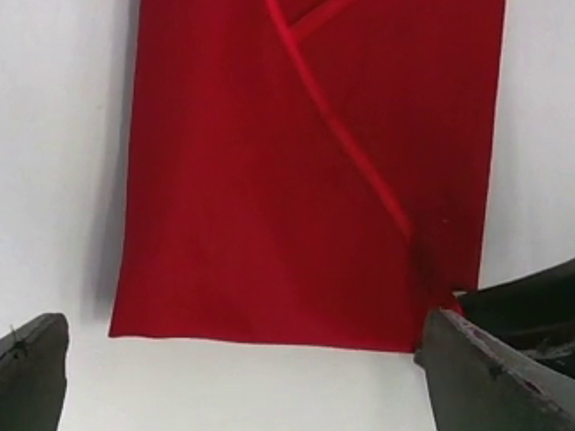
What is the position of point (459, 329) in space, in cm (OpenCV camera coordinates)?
(3.2, 2.2, 13.0)

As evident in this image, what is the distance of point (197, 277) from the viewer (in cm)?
28.9

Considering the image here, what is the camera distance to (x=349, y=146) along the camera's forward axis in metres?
0.333

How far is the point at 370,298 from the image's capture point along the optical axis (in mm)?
344

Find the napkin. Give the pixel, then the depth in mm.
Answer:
(299, 134), 318 mm

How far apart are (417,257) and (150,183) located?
15.1cm

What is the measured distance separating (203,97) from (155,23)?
3.5 cm

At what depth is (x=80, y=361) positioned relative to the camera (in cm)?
27.0

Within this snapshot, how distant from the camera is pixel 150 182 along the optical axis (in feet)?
0.911

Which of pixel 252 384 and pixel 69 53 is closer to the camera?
pixel 69 53

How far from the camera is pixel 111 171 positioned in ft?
0.904

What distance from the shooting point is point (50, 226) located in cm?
26.2

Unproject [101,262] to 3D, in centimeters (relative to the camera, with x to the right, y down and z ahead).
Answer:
(-7.6, 1.9, 27.4)

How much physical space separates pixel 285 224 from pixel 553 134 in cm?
20.4

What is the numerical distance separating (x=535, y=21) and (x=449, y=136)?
0.102 m

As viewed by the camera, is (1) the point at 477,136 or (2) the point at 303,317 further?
(1) the point at 477,136

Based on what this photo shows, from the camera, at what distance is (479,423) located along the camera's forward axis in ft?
0.378

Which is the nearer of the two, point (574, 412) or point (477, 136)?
point (574, 412)
